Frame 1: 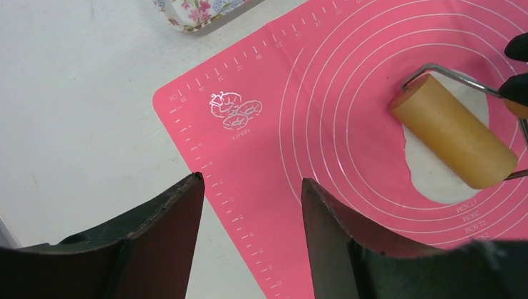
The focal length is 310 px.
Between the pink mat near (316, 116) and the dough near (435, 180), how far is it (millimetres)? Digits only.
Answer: 122
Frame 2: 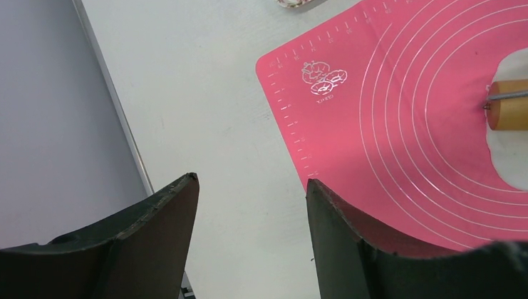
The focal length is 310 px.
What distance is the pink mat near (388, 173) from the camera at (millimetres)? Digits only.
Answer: 308
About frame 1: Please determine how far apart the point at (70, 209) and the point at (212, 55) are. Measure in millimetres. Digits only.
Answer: 206
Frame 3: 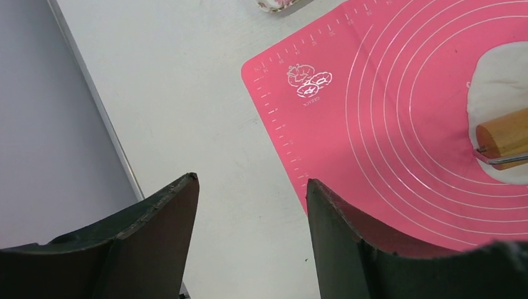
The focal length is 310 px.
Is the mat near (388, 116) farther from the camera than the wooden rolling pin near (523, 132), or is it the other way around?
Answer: mat
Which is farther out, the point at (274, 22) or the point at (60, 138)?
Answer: point at (60, 138)
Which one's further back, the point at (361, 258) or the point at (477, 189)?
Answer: point at (477, 189)
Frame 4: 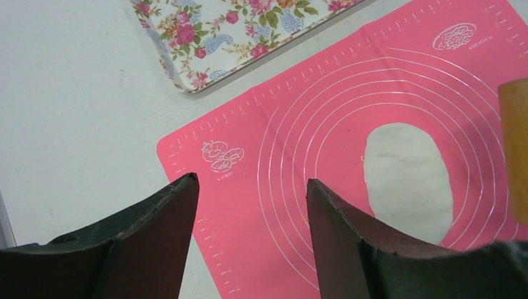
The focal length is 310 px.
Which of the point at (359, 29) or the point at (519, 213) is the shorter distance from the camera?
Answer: point at (519, 213)
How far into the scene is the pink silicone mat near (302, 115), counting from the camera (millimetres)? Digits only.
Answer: 327
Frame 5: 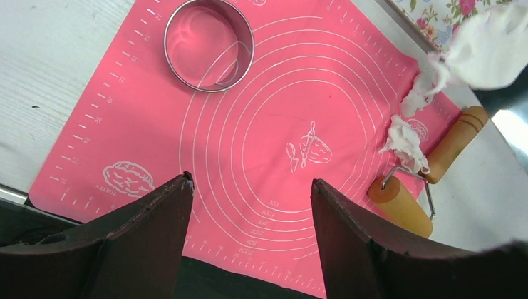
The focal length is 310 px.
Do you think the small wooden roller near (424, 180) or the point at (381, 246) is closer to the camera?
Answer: point at (381, 246)
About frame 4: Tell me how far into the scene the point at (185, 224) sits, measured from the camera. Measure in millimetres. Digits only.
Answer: 131
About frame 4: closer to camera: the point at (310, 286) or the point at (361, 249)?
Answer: point at (361, 249)
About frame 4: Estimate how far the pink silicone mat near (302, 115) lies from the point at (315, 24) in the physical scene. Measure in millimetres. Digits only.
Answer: 99
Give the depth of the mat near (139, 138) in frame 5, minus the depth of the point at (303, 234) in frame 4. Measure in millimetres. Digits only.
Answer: -46
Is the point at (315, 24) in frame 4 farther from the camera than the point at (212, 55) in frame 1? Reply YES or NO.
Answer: YES
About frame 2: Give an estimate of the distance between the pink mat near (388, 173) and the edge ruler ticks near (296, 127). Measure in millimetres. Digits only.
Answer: 105
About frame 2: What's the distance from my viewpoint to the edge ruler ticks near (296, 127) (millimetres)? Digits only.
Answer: 336
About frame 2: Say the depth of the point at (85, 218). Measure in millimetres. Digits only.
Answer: 367
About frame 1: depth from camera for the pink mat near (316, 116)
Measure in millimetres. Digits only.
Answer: 275
